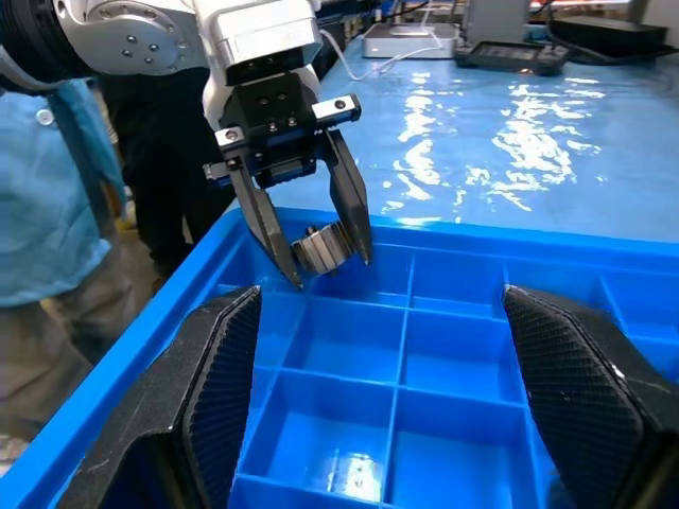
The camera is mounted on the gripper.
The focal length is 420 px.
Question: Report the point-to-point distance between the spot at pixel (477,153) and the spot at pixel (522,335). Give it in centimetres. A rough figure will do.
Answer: 41

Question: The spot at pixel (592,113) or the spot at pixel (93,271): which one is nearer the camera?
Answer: spot at pixel (592,113)

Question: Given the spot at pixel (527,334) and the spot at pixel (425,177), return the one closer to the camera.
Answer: spot at pixel (527,334)

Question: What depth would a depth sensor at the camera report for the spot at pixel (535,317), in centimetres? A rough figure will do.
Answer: 9

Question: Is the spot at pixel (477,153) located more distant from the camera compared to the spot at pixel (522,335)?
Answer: yes

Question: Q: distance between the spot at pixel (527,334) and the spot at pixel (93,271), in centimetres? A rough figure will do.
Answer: 84

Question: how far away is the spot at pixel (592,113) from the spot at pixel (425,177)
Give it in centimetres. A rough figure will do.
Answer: 30

